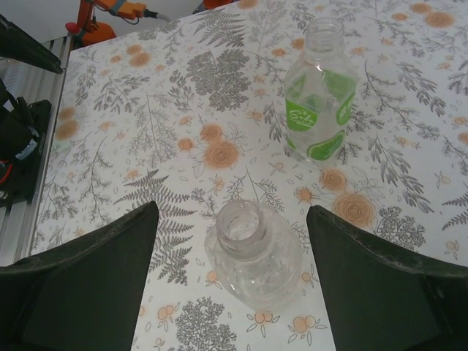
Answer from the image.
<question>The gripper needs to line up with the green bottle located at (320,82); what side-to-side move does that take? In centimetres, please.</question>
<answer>Roughly 7.5 centimetres right for the green bottle located at (320,82).</answer>
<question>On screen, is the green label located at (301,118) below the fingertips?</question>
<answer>No.</answer>
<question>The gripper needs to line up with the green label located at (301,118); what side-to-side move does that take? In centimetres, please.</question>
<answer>Roughly 6.5 centimetres right for the green label located at (301,118).</answer>
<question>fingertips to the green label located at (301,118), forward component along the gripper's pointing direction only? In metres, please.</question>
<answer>0.141 metres more.</answer>
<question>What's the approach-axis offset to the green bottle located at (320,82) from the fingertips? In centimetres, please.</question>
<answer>Approx. 14.0 centimetres.</answer>
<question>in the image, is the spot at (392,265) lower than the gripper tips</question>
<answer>Yes.</answer>
